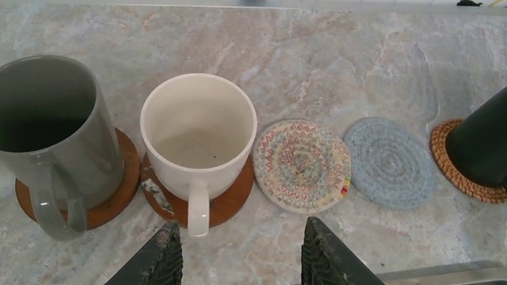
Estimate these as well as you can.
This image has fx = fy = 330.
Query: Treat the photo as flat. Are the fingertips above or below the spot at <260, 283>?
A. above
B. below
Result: A
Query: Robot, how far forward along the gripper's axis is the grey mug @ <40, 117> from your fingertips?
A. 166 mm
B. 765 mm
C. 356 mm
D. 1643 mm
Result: A
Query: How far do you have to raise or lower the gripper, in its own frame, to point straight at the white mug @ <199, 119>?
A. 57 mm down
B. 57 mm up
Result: A
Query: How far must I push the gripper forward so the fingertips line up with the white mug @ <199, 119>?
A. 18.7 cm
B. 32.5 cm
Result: A
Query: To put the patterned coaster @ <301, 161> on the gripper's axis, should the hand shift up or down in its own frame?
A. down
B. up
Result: A
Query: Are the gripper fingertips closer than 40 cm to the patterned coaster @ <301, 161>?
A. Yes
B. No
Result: A
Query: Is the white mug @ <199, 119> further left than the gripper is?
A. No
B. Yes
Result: B
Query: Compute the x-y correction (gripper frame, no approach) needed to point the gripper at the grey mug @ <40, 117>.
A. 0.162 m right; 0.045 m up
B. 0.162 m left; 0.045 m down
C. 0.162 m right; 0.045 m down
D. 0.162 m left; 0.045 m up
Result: B
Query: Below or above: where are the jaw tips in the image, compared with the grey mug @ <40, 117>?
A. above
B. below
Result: B
